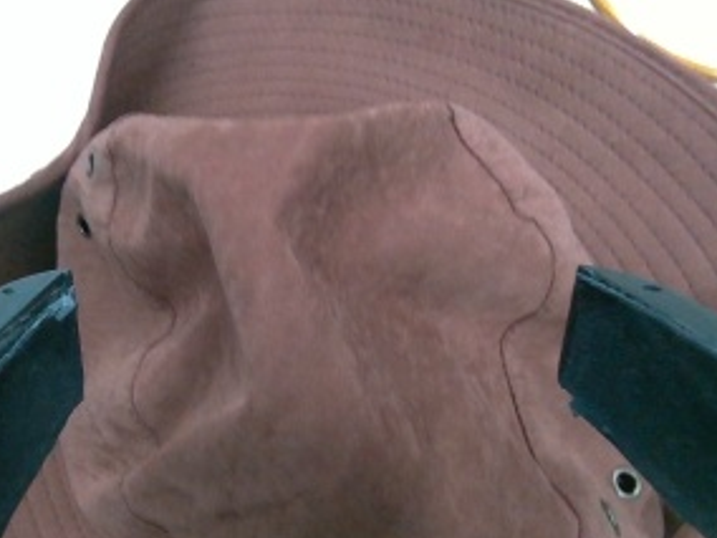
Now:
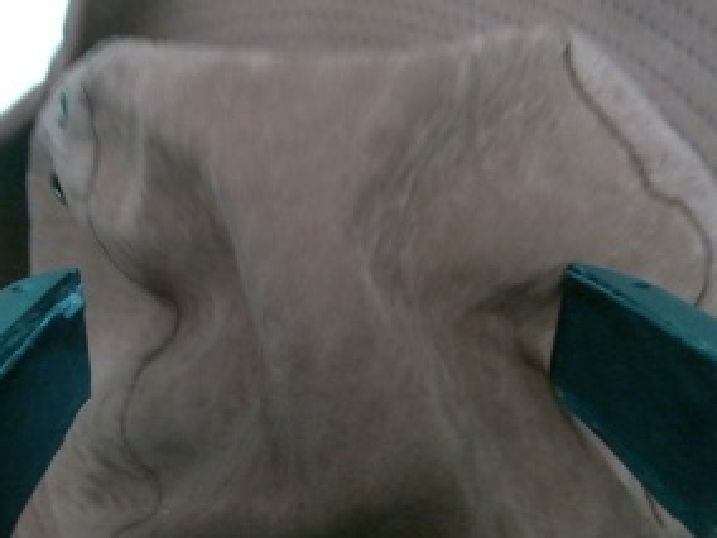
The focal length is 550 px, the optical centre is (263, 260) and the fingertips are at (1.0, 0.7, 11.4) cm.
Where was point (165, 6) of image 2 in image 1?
[165, 89]
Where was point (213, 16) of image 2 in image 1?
[203, 96]
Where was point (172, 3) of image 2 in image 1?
[171, 87]
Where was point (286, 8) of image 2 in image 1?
[261, 89]
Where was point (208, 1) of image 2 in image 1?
[199, 85]
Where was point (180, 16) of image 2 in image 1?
[177, 97]
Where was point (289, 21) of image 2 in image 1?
[264, 99]
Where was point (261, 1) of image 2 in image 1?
[241, 84]
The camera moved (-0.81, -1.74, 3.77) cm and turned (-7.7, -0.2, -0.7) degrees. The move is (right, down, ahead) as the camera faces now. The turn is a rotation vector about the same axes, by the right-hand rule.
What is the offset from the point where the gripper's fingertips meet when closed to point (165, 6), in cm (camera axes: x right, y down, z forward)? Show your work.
In image 1: (165, 89)
Lens distortion: small
Without the rotation = (165, 89) rotated by (7.7, 0.2, 0.7) degrees = (164, 3)
Shift in y = 3 − 6 = -3 px, too small to triangulate
Depth by eye ≈ 18.1 cm
Right of the camera = (x − centre x) × depth / focal length = (165 − 263) × 18.1 / 550 = -3.2 cm
Down from the camera = (y − centre y) × depth / focal length = (6 − 260) × 18.1 / 550 = -8.4 cm
From the fingertips = (right, down, depth) − fingertips = (-3.2, -8.4, 18.1) − (1.0, 0.7, 11.4) = (-4.2, -9.1, 6.7) cm
Between the fingers? no
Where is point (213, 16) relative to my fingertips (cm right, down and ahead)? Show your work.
In image 1: (203, 96)
Lens distortion: small
Without the rotation = (203, 96) rotated by (7.7, 0.2, 0.7) degrees = (204, 11)
Shift in x = 204 − 213 = -9 px, too small to triangulate
Depth by eye ≈ 18.1 cm
Right of the camera = (x − centre x) × depth / focal length = (213 − 263) × 18.1 / 550 = -1.6 cm
Down from the camera = (y − centre y) × depth / focal length = (16 − 260) × 18.1 / 550 = -8.0 cm
From the fingertips = (right, down, depth) − fingertips = (-1.6, -8.0, 18.1) − (1.0, 0.7, 11.4) = (-2.6, -8.7, 6.7) cm
Between the fingers? no
